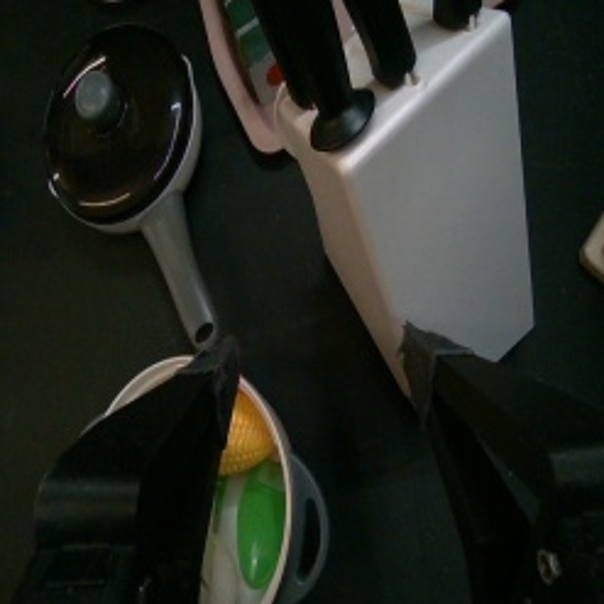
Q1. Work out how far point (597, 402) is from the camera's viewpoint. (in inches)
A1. 7.8in

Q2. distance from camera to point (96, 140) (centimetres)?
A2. 23.7cm

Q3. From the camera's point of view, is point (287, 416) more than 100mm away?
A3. Yep

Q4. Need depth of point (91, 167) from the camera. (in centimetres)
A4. 23.4cm

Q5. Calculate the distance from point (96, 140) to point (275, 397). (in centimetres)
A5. 16.2cm

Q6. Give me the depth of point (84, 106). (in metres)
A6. 0.230m

